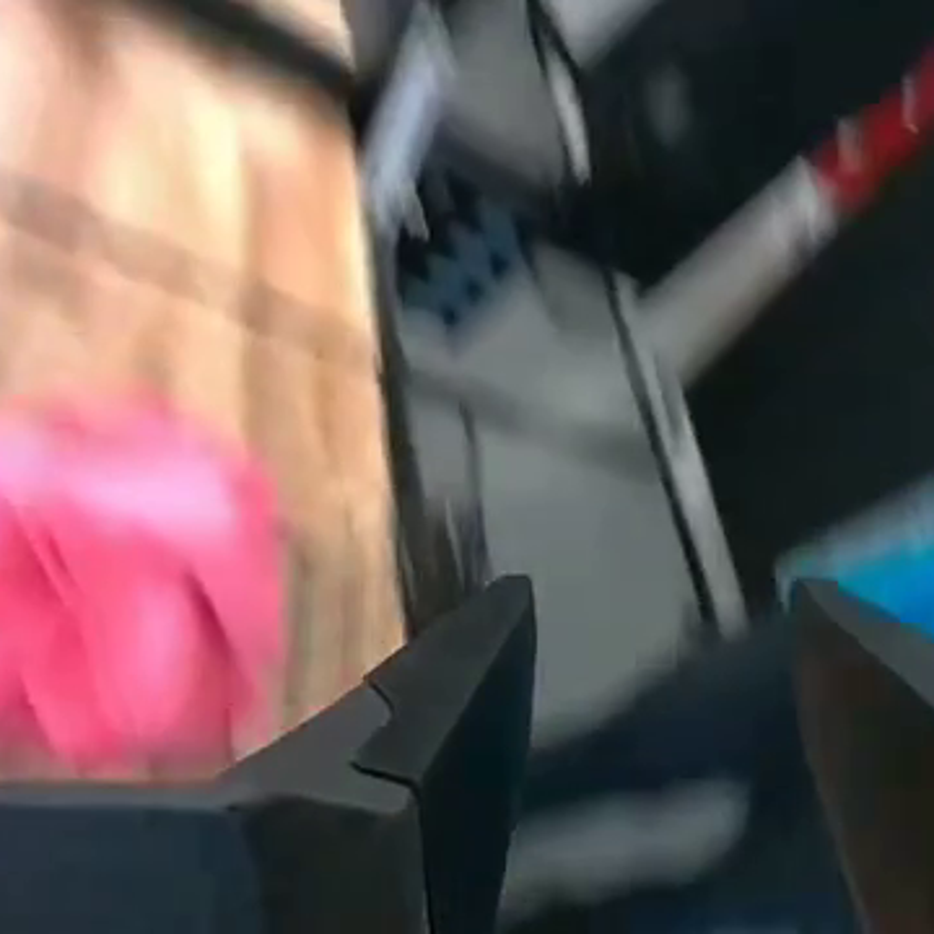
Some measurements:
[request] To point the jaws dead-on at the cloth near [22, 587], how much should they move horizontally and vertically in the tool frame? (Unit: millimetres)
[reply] left by 212 millimetres, then down by 82 millimetres
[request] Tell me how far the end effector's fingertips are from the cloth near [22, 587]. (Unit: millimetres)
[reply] 281 millimetres
